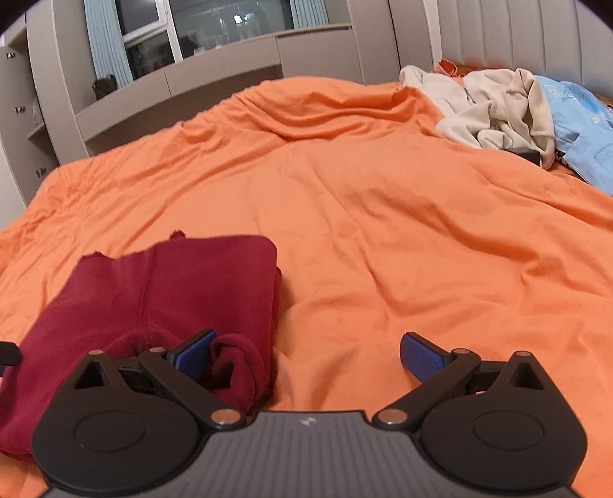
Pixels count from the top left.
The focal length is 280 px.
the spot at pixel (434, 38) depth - 1312 millimeters
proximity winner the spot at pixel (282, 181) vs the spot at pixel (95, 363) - The spot at pixel (95, 363)
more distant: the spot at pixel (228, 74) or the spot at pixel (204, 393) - The spot at pixel (228, 74)
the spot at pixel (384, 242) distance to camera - 290 millimeters
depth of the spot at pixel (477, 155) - 320 millimeters
